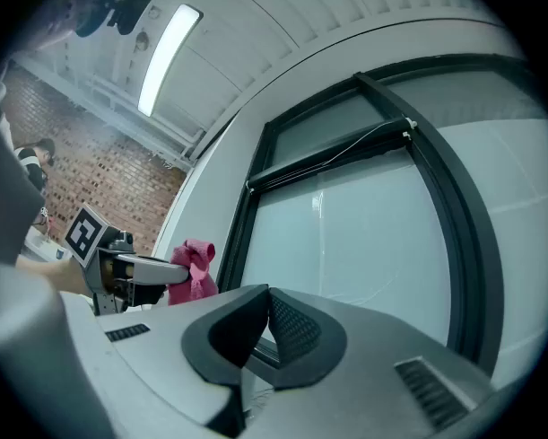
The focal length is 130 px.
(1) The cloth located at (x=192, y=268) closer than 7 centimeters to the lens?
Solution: no
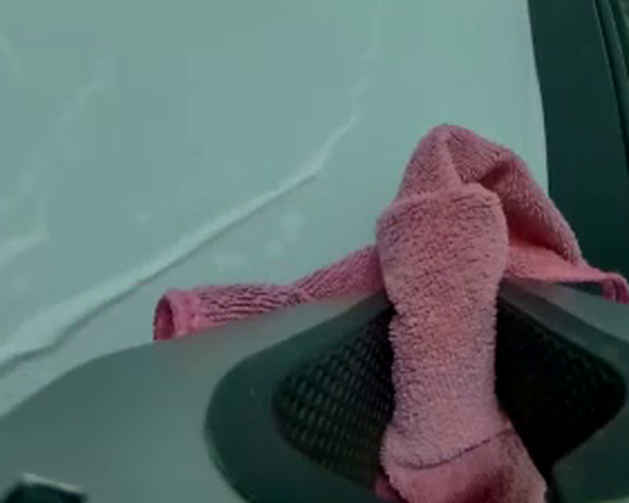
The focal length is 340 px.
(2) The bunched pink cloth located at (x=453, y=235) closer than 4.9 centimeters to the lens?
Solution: no
